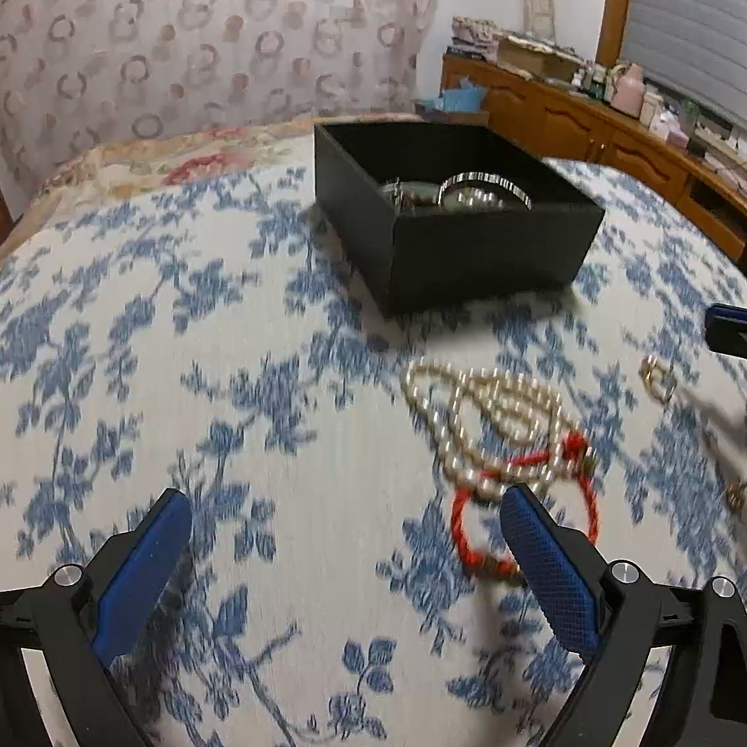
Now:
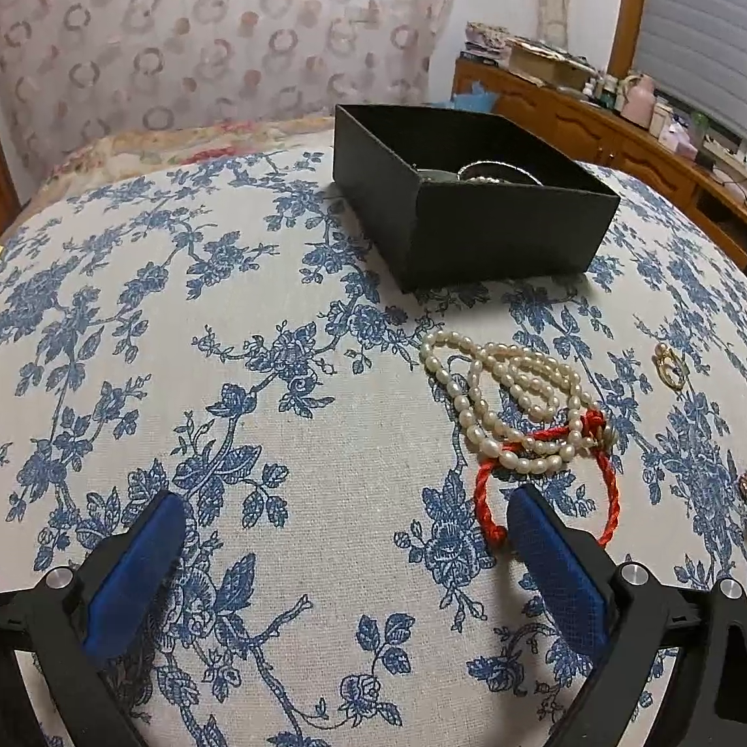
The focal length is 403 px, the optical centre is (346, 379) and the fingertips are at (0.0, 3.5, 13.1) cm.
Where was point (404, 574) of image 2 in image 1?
[386, 602]
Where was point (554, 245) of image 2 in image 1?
[537, 262]
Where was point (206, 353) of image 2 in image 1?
[194, 390]
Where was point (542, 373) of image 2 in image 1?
[523, 397]
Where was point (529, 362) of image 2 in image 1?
[510, 386]
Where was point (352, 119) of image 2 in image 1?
[331, 140]
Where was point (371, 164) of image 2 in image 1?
[349, 190]
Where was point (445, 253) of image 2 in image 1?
[425, 280]
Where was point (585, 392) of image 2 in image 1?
[567, 413]
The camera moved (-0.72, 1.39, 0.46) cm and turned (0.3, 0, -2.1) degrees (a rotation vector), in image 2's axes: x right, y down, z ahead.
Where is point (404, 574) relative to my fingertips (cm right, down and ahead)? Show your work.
Match in image 1: (386, 602)
Lens distortion: too large to triangulate
Depth ≈ 10.8 cm
Right of the camera ≈ 1.7 cm
Down from the camera ≈ 5.8 cm
From the fingertips = (right, down, depth) - fingertips = (1.7, 5.8, 10.8) - (0.0, 3.5, 13.1) = (1.7, 2.3, -2.3) cm
If I closed now, would that point be between the fingertips? maybe
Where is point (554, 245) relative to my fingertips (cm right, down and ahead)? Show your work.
Match in image 1: (537, 262)
Lens distortion: too large to triangulate
Depth ≈ 18.2 cm
Right of the camera ≈ 10.8 cm
Down from the camera ≈ -7.0 cm
From the fingertips = (right, down, depth) - fingertips = (10.8, -7.0, 18.2) - (0.0, 3.5, 13.1) = (10.8, -10.5, 5.1) cm
If I closed now, would that point be between the fingertips? no
